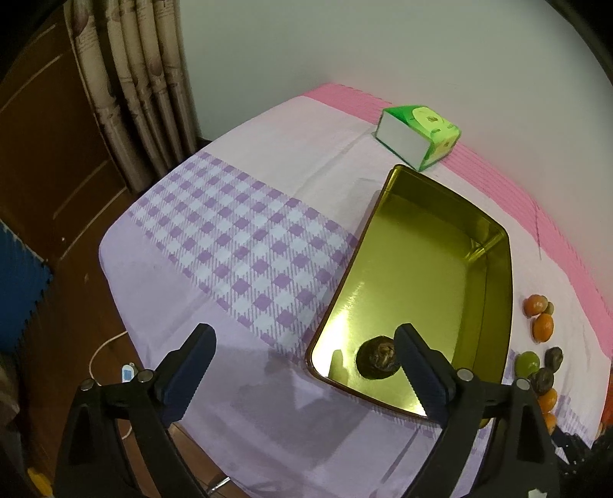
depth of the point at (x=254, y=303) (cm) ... 20.4
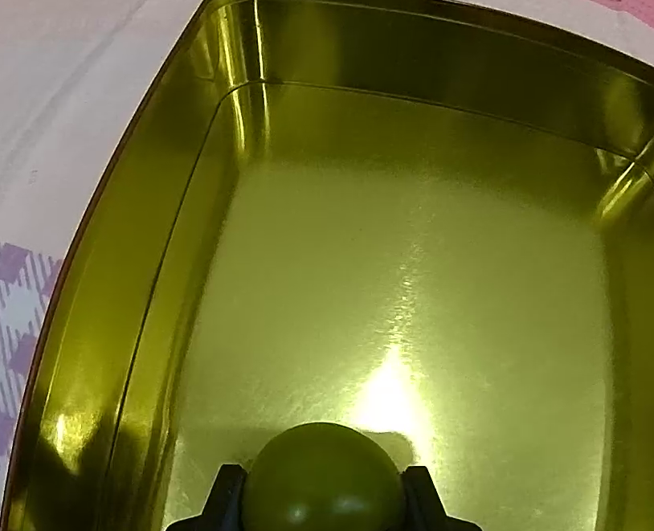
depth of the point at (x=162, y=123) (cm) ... 12.7
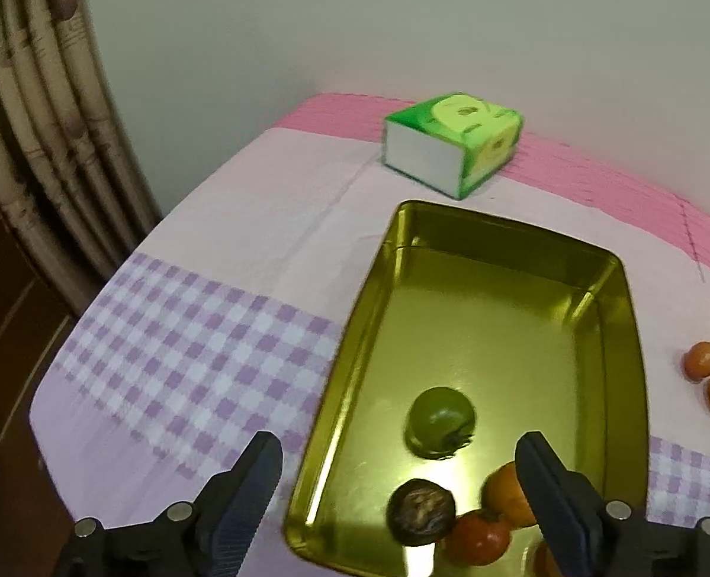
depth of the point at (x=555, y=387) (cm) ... 21.2
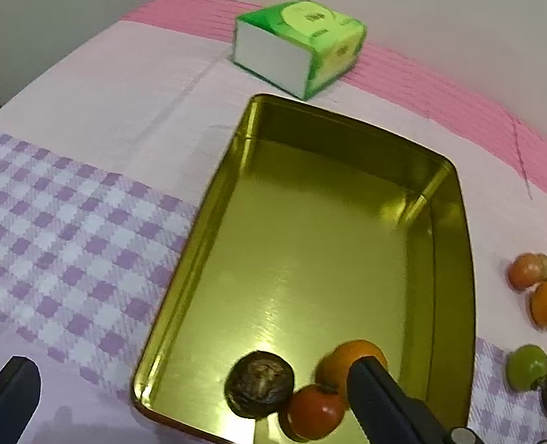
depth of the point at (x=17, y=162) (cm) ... 25.5
